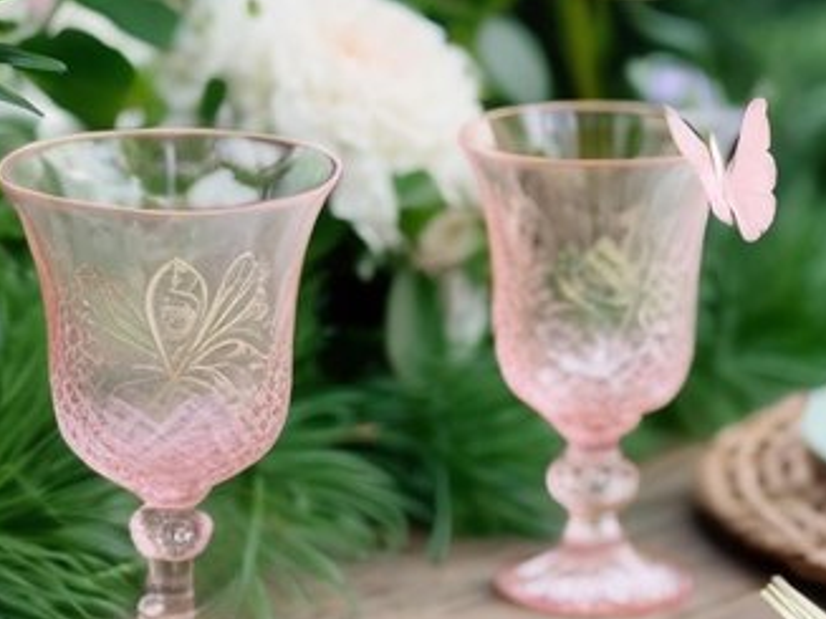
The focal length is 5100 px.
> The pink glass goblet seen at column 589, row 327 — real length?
14.3 centimeters
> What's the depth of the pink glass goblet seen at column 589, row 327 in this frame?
140.4 centimeters
